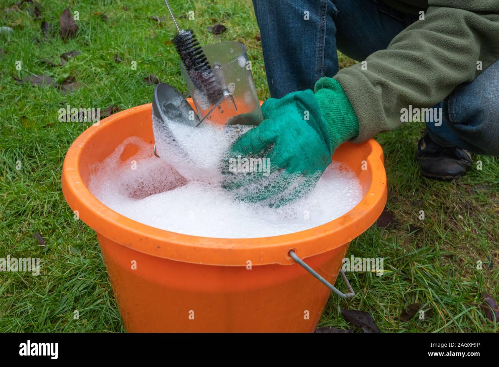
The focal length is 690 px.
Comparing the bucket rim and the green knitted glove, the more distant object is the green knitted glove.
The true width of the green knitted glove is 0.106 m.
